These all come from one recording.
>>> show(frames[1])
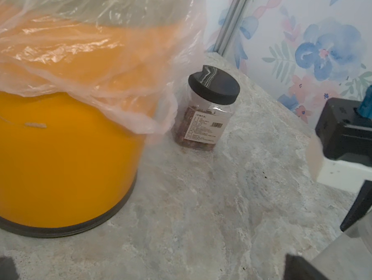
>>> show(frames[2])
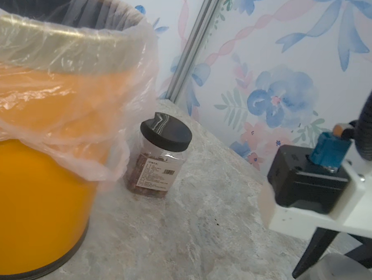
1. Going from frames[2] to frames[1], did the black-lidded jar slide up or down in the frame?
up
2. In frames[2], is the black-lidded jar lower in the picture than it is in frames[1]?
yes
